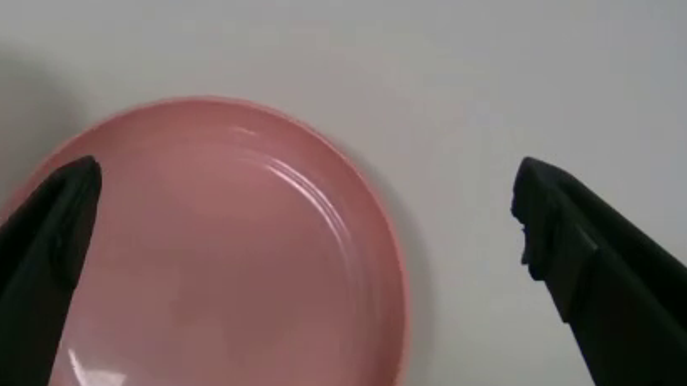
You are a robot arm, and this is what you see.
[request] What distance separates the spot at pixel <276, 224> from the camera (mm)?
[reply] roughly 226 millimeters
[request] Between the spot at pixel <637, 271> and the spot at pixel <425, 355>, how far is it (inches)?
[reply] roughly 5.0 inches
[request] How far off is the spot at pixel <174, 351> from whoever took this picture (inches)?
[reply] roughly 8.4 inches
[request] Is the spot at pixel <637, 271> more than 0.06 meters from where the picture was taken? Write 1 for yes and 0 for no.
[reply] 1
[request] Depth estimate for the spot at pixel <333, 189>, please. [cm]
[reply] roughly 22.1 centimeters
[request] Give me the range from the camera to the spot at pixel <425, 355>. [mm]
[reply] roughly 215 millimeters
